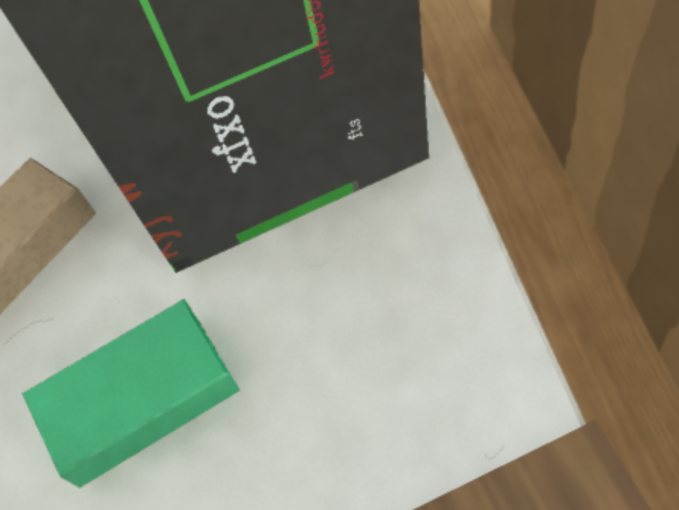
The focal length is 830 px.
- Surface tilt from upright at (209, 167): 0 degrees
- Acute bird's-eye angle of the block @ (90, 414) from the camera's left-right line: 31 degrees
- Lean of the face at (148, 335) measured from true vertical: 90 degrees
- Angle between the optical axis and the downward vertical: 31 degrees
